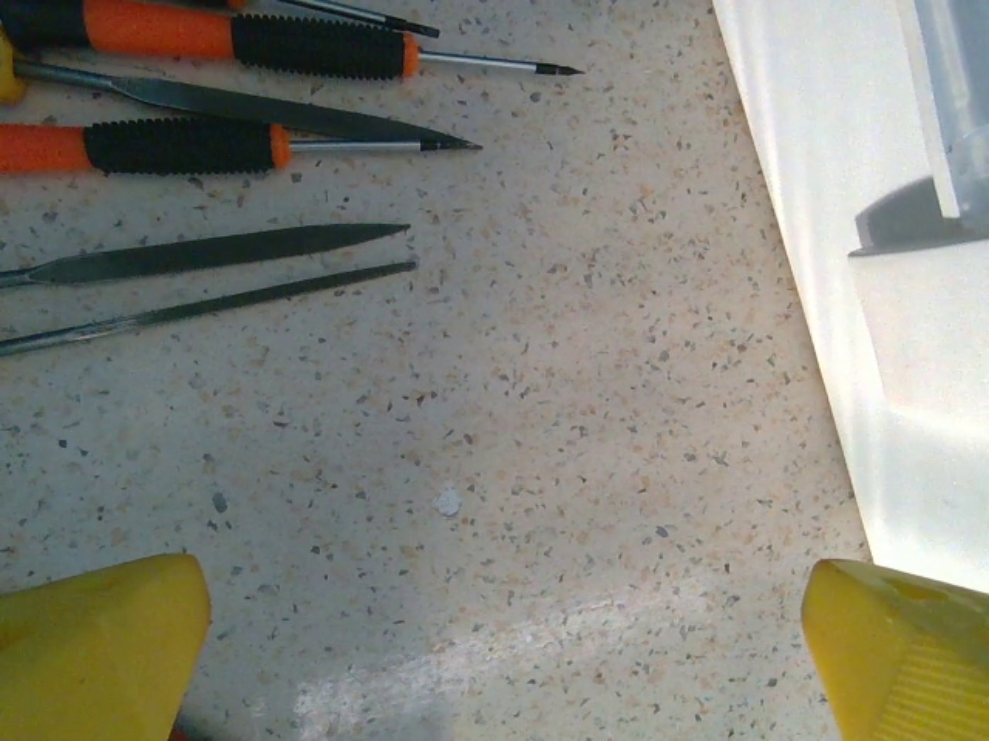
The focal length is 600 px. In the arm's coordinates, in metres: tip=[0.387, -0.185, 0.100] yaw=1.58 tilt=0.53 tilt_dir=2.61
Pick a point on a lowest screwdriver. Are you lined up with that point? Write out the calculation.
Lowest screwdriver: pixel (159, 145)
Where the gripper would land: (420, 478)
Error right in the image ≈ -0.066 m
Error up in the image ≈ 0.089 m
Image right, in the arm's axes = (cos(yaw), sin(yaw)) = (cos(1.58), sin(1.58)) = (-0.009, 1.000)
Image up, in the arm's axes = (-sin(yaw), cos(yaw)) = (-1.000, -0.009)
Move = error right × image right + error up × image up = -0.066 × (-0.009, 1.000) + 0.089 × (-1.000, -0.009) = (-0.088, -0.067) m
Goal = tip + move = (0.387, -0.185) + (-0.088, -0.067) = (0.299, -0.252) m
Distance to move = √((-0.088)² + (-0.067)²) = 0.111 m
Lined up (within 0.02 m)? 0.111 ≥ 0.02, so no
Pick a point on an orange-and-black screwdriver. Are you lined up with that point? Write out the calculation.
Orange-and-black screwdriver: pixel (121, 27)
Where the gripper would land: (420, 478)
Error right in the image ≈ -0.073 m
Error up in the image ≈ 0.115 m
Image right, in the arm's axes = (cos(yaw), sin(yaw)) = (cos(1.58), sin(1.58)) = (-0.009, 1.000)
Image up, in the arm's axes = (-sin(yaw), cos(yaw)) = (-1.000, -0.009)
Move = error right × image right + error up × image up = -0.073 × (-0.009, 1.000) + 0.115 × (-1.000, -0.009) = (-0.114, -0.074) m
Goal = tip + move = (0.387, -0.185) + (-0.114, -0.074) = (0.273, -0.259) m
Distance to move = √((-0.114)² + (-0.074)²) = 0.136 m
Lined up (within 0.02 m)? 0.136 ≥ 0.02, so no
